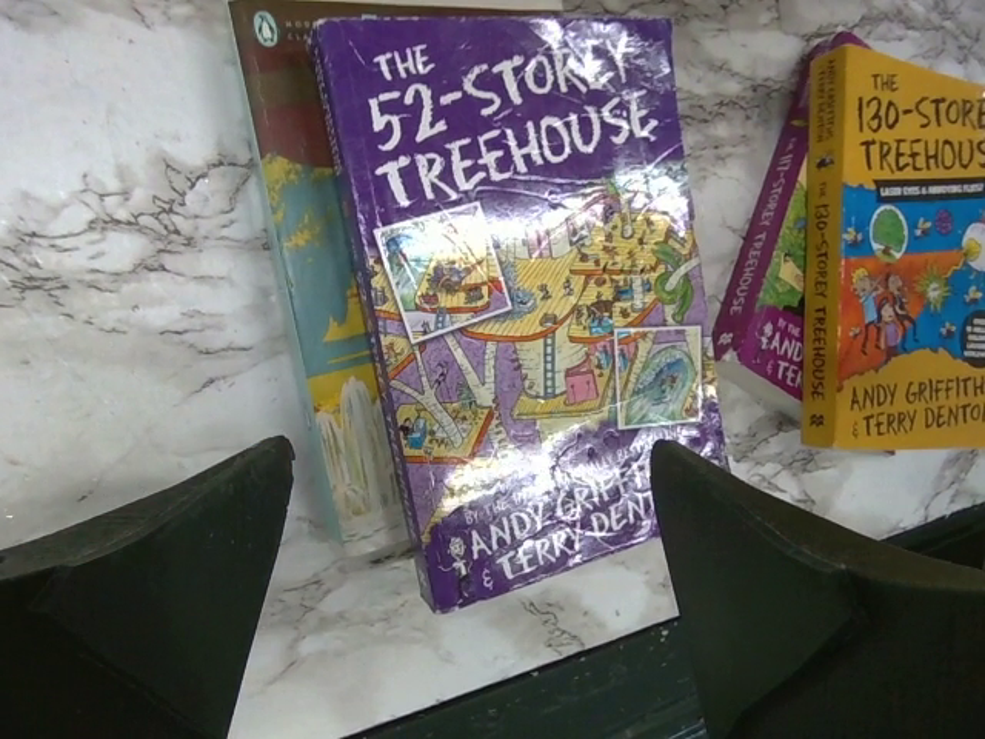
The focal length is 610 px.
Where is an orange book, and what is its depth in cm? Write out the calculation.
Position in the image: (908, 262)
Opposite edges: (893, 59), (893, 448)
Size in the image = 448 − 59 = 389 px
Physical size ≈ 19.6 cm
Distance = focal length × physical size / size in the image = 610 × 19.6 / 389 = 30.7 cm
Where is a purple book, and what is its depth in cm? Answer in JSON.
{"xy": [524, 294], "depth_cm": 21.4}
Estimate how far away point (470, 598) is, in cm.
20.9
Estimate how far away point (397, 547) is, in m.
0.24
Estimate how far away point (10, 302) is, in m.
0.19
